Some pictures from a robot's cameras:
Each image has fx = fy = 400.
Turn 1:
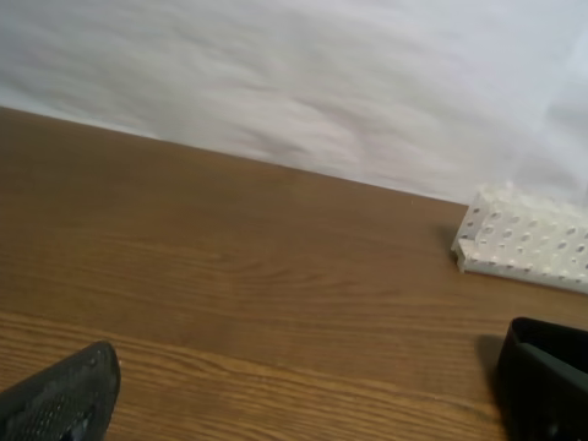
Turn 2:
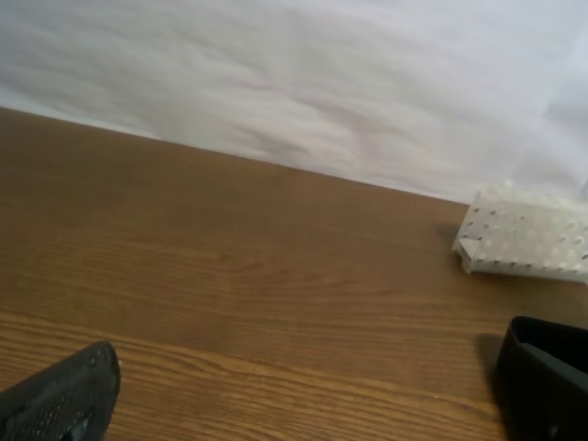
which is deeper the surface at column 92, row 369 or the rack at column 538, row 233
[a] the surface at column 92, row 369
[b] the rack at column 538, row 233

b

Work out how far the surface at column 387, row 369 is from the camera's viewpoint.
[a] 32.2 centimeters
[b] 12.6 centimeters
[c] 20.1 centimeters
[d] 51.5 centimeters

a

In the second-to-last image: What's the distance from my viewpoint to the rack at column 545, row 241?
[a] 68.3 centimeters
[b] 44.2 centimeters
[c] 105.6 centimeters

b

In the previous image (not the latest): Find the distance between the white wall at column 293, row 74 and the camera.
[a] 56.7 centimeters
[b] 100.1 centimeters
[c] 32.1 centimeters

a

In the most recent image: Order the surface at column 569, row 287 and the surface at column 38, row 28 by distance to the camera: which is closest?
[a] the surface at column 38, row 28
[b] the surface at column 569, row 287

b

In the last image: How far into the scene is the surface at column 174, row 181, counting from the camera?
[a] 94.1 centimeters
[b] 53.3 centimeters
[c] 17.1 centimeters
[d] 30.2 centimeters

b

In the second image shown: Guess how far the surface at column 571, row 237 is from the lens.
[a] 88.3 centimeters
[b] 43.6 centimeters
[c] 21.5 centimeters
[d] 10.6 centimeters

b

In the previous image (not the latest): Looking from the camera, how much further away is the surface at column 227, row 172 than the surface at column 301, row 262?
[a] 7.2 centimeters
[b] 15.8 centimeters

b

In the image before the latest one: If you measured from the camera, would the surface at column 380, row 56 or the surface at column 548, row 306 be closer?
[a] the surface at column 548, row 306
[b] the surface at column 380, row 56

a

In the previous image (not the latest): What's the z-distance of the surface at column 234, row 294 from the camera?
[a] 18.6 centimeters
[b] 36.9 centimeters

b

